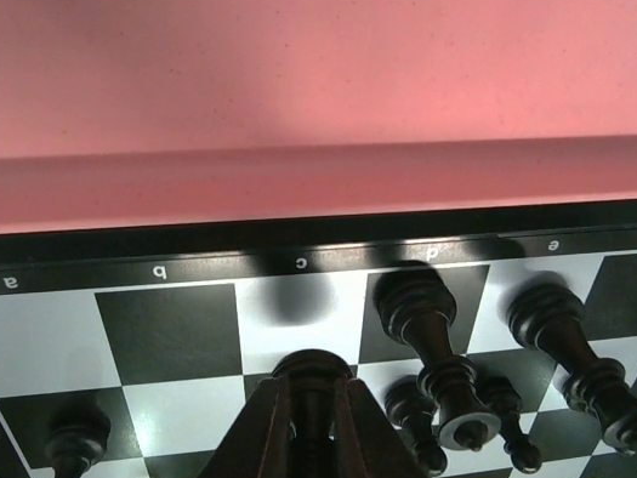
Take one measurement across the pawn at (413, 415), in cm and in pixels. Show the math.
Real size ≈ 2.5 cm
Opposite edges: (394, 385), (446, 465)
Size in pixels = √((446 − 394)² + (465 − 385)²) = 95 px
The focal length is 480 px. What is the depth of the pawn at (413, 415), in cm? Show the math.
Distance = focal length × real size / size in pixels = 480 × 2.5 / 95 = 12.6 cm
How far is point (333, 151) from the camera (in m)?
0.110
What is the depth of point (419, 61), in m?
0.102
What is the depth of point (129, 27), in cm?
9.1
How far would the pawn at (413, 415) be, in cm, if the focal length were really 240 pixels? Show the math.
Distance = focal length × real size / size in pixels = 240 × 2.5 / 95 = 6.3 cm
